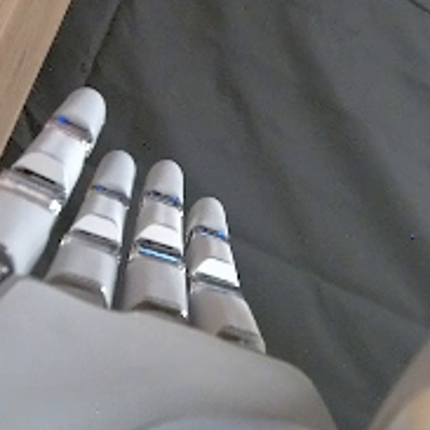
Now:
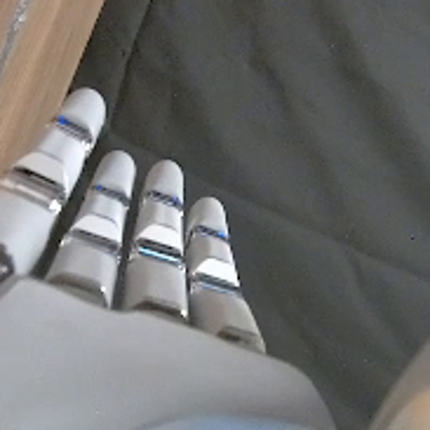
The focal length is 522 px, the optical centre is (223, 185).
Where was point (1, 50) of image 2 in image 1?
out of view
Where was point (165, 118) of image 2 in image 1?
[126, 139]
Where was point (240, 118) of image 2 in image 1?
[204, 141]
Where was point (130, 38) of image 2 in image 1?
[91, 56]
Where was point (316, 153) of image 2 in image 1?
[280, 178]
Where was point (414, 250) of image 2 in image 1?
[378, 278]
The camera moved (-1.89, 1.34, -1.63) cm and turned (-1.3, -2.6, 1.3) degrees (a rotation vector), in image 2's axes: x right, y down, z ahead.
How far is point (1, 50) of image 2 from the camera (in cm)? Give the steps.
Same point in image 1: out of view, so can't triangulate
Depth ≈ 35.5 cm
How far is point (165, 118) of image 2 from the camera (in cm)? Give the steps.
Same point in image 1: (126, 139)
Lens distortion: small, but non-square pixels can throw off triangulation
Depth ≈ 68.8 cm
